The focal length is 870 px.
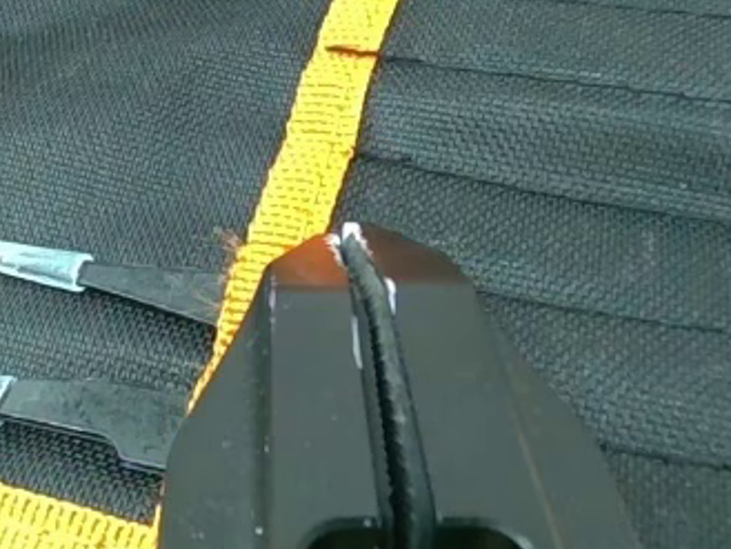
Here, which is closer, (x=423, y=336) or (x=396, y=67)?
(x=423, y=336)

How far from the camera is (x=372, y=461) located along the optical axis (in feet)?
0.207

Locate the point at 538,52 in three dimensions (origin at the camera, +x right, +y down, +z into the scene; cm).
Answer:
(2.4, -3.1, 12.1)

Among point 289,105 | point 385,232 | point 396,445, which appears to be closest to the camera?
point 396,445

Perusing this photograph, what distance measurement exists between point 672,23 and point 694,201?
2.9 cm

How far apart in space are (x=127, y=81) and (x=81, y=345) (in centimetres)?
4.3

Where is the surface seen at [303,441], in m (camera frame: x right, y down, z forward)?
(-0.005, 0.012, 0.064)

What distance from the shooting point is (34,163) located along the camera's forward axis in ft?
0.398

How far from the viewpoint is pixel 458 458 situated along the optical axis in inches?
2.54

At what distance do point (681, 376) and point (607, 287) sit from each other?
0.013 m

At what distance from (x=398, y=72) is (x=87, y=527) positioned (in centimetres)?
7.1

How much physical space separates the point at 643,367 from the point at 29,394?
6.9 centimetres

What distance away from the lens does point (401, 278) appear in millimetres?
87

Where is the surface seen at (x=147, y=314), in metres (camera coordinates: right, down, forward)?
(-0.028, 0.005, 0.109)

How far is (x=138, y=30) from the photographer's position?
0.437 feet

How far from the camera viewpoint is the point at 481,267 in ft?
0.354

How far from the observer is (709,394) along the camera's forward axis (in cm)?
9.7

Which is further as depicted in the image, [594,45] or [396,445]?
[594,45]

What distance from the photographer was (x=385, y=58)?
4.84 inches

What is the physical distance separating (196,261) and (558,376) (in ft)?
0.154

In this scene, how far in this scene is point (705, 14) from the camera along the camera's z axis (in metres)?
0.126

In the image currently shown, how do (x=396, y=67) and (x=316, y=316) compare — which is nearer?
(x=316, y=316)

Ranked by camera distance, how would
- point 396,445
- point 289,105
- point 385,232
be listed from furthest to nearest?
point 289,105
point 385,232
point 396,445
